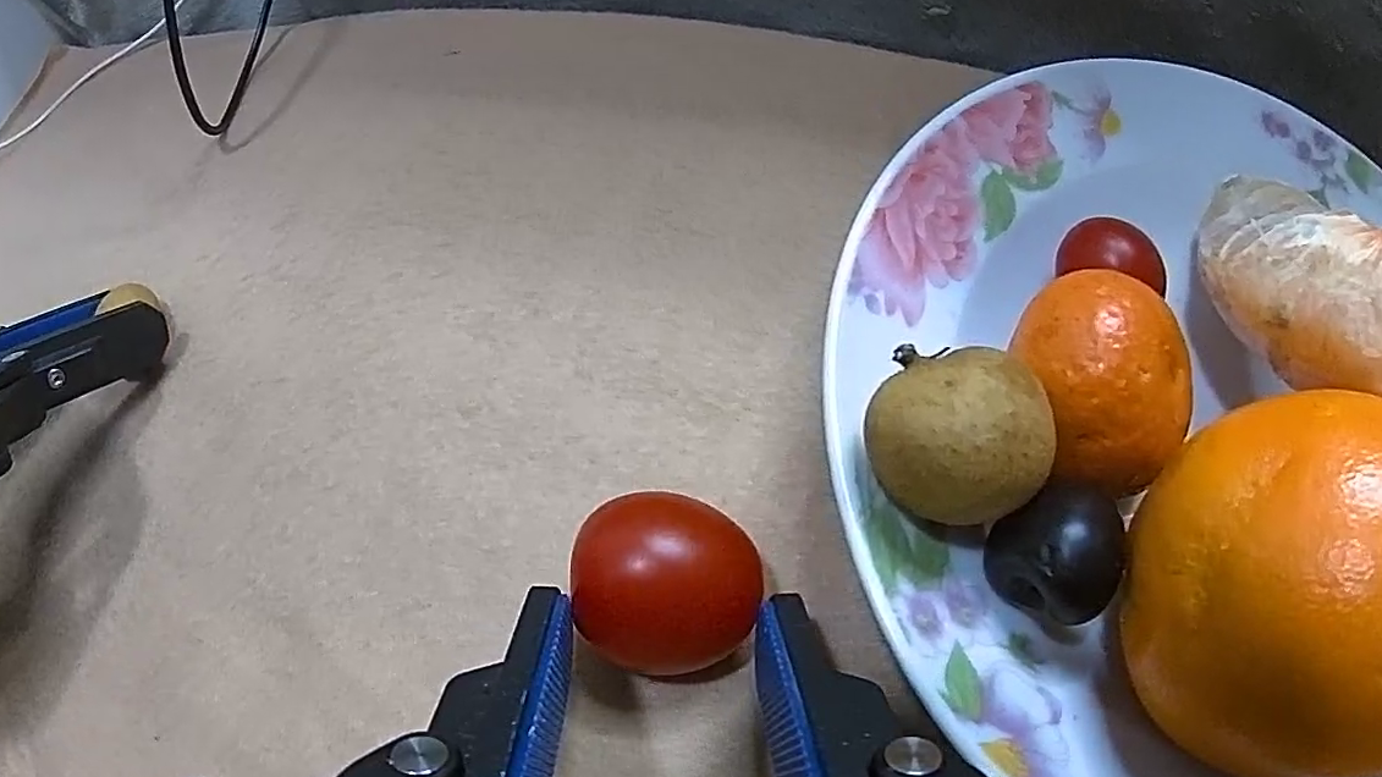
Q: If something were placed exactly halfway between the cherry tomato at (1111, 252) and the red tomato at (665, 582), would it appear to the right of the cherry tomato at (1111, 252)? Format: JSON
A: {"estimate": "no"}
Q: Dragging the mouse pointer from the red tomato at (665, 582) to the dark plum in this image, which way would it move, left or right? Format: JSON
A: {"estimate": "right"}
